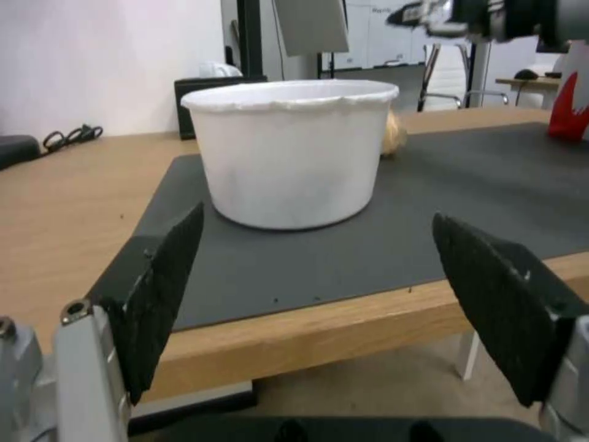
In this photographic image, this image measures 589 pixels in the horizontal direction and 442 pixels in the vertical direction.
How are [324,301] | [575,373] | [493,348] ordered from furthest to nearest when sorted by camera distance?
1. [324,301]
2. [493,348]
3. [575,373]

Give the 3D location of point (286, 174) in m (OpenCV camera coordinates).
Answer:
(-0.007, -0.030, 0.253)

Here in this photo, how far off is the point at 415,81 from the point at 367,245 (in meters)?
3.332

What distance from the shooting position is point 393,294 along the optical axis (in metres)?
0.209

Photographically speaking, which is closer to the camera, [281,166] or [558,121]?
[281,166]

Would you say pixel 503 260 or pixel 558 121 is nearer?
pixel 503 260

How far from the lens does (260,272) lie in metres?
0.233

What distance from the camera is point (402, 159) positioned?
466 mm

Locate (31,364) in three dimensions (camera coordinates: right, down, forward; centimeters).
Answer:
(-6.0, 2.4, 6.7)

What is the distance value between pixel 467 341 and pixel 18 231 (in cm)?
130.1

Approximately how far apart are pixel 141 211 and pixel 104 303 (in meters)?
0.298

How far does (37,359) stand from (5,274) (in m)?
0.251

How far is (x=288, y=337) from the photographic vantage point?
0.610 feet

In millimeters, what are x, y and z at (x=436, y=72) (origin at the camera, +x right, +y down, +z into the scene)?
(1173, -927, 2430)

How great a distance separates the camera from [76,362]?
0.060m

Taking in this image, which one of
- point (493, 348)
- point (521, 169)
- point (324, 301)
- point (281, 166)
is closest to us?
point (493, 348)

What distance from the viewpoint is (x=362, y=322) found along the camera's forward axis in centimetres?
19.3

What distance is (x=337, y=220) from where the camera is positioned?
28.7cm

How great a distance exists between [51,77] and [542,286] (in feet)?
2.980

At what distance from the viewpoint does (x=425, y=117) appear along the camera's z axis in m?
0.781

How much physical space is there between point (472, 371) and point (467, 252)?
130.3 cm

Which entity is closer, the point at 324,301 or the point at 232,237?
the point at 324,301

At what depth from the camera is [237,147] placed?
25.0 centimetres
